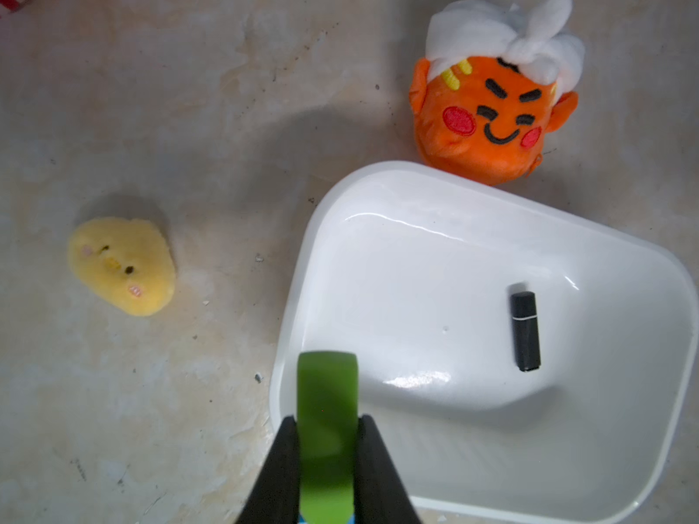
Input: More than 0.1 m between the camera and the black drive?
Output: yes
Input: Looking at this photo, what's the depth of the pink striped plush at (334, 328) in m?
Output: pink striped plush not found
Input: The point at (282, 241) — depth in m?
Output: 0.204
Input: At which pixel can you see the storage box, and how far away, in m?
Output: (403, 280), 0.217 m
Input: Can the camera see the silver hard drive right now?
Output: no
